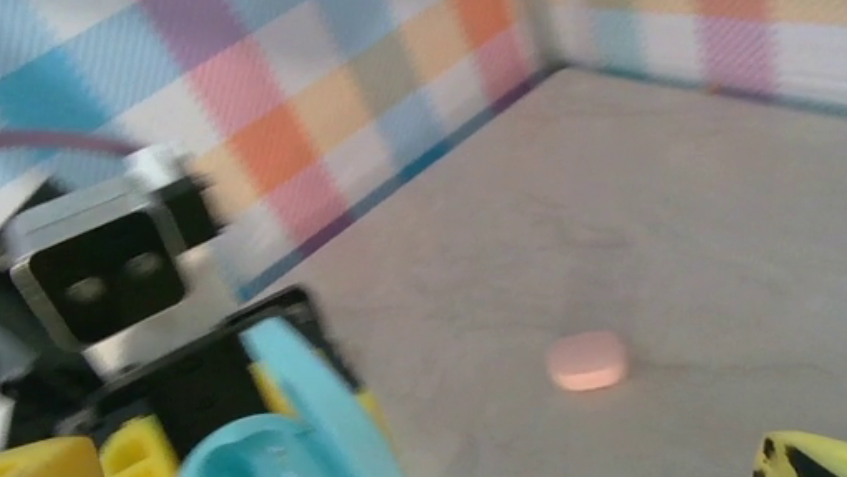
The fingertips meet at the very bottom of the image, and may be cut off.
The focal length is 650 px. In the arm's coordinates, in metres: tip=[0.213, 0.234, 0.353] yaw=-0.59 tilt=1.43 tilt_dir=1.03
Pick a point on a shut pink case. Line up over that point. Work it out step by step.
Shut pink case: pixel (587, 361)
Where the gripper would land: below the picture
Gap right in the picture ~ 0.018 m
Gap up in the picture ~ 0.290 m
Picture right, in the arm's axes = (cos(yaw), sin(yaw)) = (cos(-0.59), sin(-0.59)) = (0.831, -0.556)
Picture up, in the arm's axes = (-sin(yaw), cos(yaw)) = (0.556, 0.831)
Move = gap right * picture right + gap up * picture up = 0.018 * (0.831, -0.556) + 0.290 * (0.556, 0.831) = (0.176, 0.231) m
New position = tip + move = (0.213, 0.234) + (0.176, 0.231) = (0.389, 0.465) m
Length of the move = sqrt(0.176**2 + 0.231**2) = 0.290 m
Lined up to begin with (within 0.02 m)? 0.290 >= 0.02, so no
